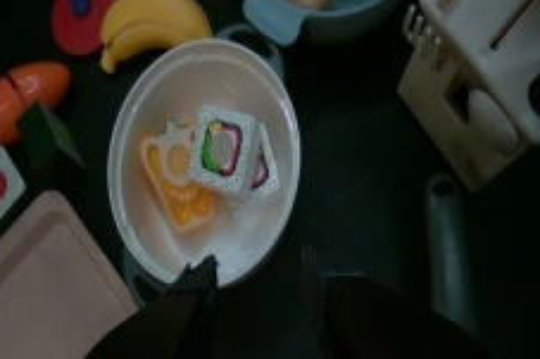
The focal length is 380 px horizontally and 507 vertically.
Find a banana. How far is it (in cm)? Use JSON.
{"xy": [151, 22], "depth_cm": 31.4}
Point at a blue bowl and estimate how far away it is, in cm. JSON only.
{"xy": [374, 5], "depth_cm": 23.2}
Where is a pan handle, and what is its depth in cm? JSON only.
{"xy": [448, 231], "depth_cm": 22.5}
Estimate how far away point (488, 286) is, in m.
0.250
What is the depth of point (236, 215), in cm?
27.5
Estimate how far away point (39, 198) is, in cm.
31.2
